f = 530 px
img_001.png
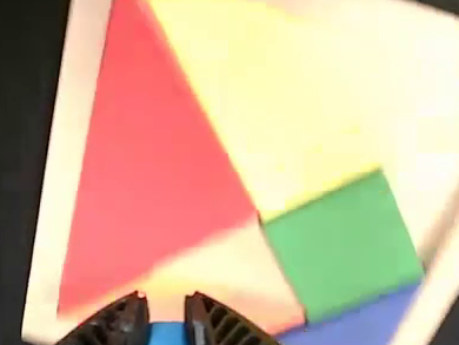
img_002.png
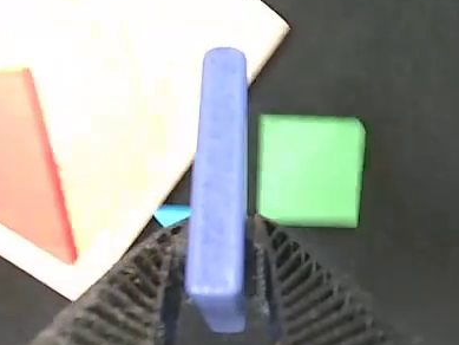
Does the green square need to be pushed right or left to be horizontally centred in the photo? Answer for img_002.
left
